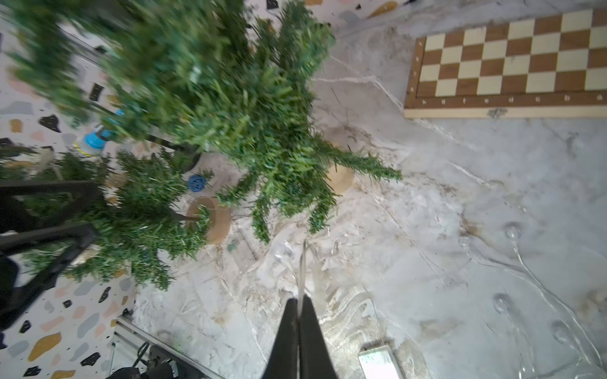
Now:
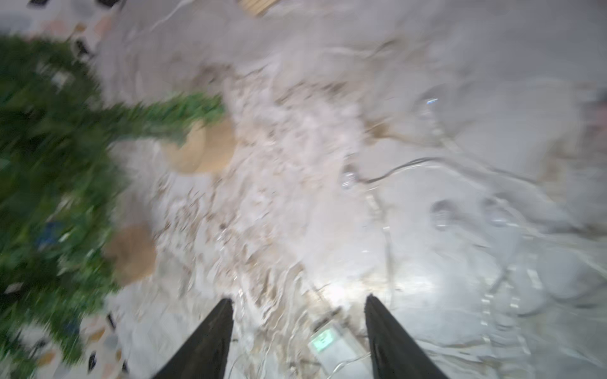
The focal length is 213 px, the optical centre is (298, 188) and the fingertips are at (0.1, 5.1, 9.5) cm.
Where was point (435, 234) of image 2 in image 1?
[492, 314]
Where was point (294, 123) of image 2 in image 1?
[407, 195]
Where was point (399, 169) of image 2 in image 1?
[478, 260]
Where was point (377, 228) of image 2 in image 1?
[447, 293]
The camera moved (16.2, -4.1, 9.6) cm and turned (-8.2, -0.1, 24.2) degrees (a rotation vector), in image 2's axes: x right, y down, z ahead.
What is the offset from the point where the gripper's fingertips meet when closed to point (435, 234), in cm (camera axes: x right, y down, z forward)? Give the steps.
Match in image 1: (492, 314)
Lens distortion: small
With the camera's turn undone = (492, 314) rotated by (8.2, 0.1, -24.2) degrees = (511, 193)
Shift in x = 511 - 435 = 76 px
Pixels from centre = 511 - 298 = 213 px
Depth = (focal length × move right - pixels from centre × move ahead) / shift = (213 × 16.2 - 213 × 9.6) / 76 = (3450.6 - 2044.8) / 76 = 1405.8 / 76 = 18.5 cm
Right of the camera ≈ 11.9 cm
Down from the camera ≈ 3.8 cm
Offset = (right, down, depth) - fingertips = (11.9, 3.8, 18.5) - (0.1, 5.1, 9.5) = (11.8, -1.3, 9.0) cm
Would the fingertips close on that exact spot? no
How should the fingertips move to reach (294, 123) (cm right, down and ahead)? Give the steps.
Match in image 1: (407, 195)
Lens distortion: small
With the camera's turn undone = (407, 195) rotated by (8.2, 0.1, -24.2) degrees = (396, 119)
Shift in x = 396 - 294 = 102 px
Pixels from centre = 396 - 298 = 98 px
Depth = (focal length × move right - pixels from centre × move ahead) / shift = (213 × 16.2 - 98 × 9.6) / 102 = (3450.6 - 940.8) / 102 = 2509.8 / 102 = 24.6 cm
Right of the camera ≈ -0.5 cm
Down from the camera ≈ -6.9 cm
Offset = (right, down, depth) - fingertips = (-0.5, -6.9, 24.6) - (0.1, 5.1, 9.5) = (-0.6, -12.0, 15.1) cm
Would the fingertips close on that exact spot? no
